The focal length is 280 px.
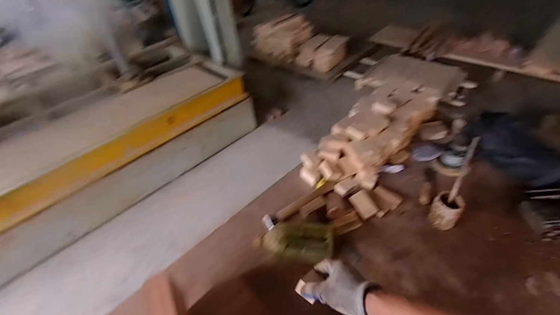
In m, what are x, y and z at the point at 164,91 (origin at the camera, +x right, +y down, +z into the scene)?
(-0.897, -0.512, 2.163)

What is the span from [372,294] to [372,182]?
0.506m

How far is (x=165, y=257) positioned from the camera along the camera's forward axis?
1639mm

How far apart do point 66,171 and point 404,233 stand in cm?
177.8

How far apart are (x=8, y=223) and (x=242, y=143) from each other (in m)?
1.427

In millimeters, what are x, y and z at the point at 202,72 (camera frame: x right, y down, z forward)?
(-610, -665, 2181)

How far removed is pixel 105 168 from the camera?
1.720 metres

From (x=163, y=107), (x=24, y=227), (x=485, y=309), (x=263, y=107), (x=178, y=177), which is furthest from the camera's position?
(x=263, y=107)

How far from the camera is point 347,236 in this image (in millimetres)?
791

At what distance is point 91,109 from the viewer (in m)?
1.966

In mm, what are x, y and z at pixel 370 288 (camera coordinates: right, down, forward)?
(144, 209, 444)

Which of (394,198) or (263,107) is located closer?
(394,198)

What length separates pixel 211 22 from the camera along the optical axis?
1.957 m

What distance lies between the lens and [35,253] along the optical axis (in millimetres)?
1584

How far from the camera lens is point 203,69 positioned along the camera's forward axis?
216.9 centimetres

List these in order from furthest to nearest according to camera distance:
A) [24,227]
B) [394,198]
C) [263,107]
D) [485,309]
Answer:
[263,107] → [24,227] → [394,198] → [485,309]

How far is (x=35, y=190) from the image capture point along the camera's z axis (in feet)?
4.951

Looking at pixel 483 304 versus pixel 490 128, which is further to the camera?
pixel 490 128

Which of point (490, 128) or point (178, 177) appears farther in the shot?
point (178, 177)

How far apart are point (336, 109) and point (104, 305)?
7.804ft

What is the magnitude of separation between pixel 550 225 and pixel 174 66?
2.218 m

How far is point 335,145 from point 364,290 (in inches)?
22.35

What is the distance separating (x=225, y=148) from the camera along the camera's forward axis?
2249 mm
